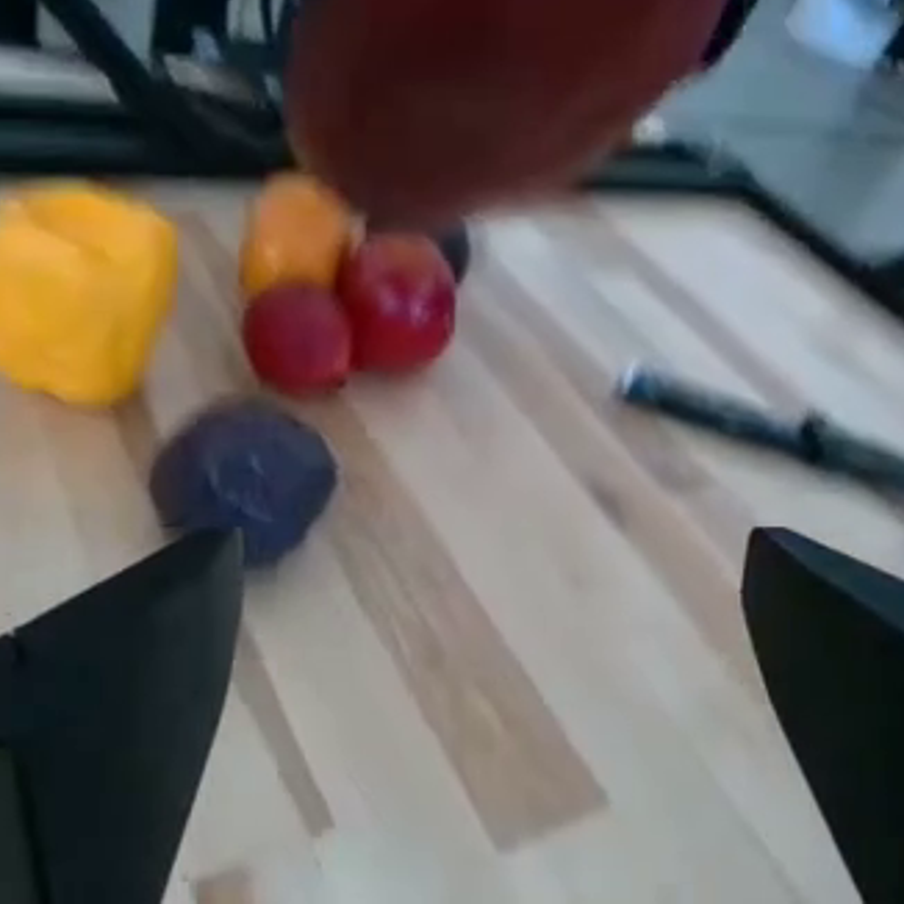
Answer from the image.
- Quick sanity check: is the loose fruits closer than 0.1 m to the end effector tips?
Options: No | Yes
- Yes
